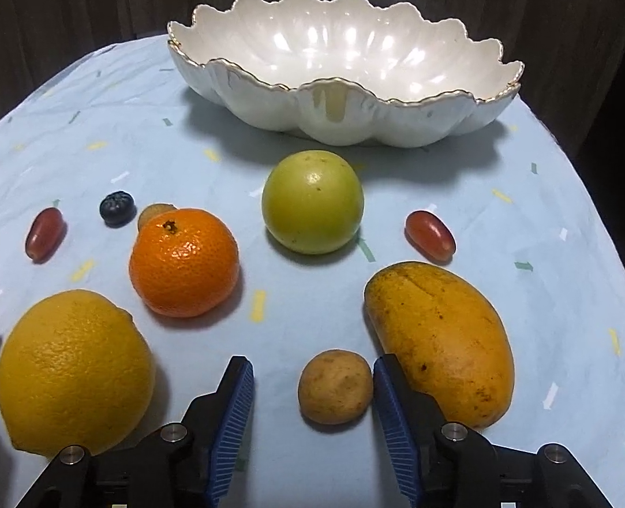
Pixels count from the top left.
Find the distance between the longan located at (335, 386) and the camera.
about 4.2 in

Could you check if pixel (447, 55) is closer to the camera than 20 in? Yes or no?
yes

How far does pixel (447, 55) sit from the longan located at (335, 386)?
about 13.2 in

How far from pixel (479, 190) is the bowl located at (341, 104)?
about 4.4 in

Could you check if the bowl located at (341, 104) is closer to the camera than 3 in? Yes or no?
no

